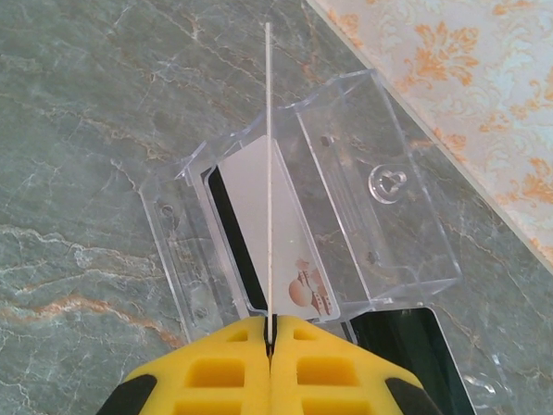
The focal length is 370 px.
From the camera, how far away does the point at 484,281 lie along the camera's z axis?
29.7cm

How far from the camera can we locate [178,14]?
0.805 feet

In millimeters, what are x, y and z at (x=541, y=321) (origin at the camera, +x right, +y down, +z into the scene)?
(222, 96, 311)

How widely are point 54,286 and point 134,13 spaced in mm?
177

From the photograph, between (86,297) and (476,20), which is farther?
(476,20)

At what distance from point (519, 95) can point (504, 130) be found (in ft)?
0.103

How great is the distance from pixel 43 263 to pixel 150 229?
0.183ft

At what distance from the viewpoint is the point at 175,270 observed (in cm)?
20.6

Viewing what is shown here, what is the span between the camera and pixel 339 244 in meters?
0.182

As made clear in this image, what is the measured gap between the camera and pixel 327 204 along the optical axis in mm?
187

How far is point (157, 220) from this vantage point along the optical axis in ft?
0.684

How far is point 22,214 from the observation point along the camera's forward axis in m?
0.183

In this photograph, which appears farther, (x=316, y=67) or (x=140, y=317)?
(x=316, y=67)

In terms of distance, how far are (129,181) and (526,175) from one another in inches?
12.33

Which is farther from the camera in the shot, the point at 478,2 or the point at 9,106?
the point at 478,2

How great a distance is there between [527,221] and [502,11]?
0.187 m

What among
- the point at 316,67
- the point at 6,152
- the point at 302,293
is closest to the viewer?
the point at 302,293

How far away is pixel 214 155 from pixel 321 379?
138 millimetres

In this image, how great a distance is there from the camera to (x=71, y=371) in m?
0.175

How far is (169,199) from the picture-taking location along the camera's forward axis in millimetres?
214

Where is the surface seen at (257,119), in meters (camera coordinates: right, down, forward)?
(-0.012, -0.058, 0.242)

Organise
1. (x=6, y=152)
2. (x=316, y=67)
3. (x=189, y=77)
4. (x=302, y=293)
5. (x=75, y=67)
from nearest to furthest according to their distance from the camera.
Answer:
(x=302, y=293) < (x=6, y=152) < (x=75, y=67) < (x=189, y=77) < (x=316, y=67)

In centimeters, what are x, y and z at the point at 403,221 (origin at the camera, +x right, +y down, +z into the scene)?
(9.5, 1.1, 27.6)
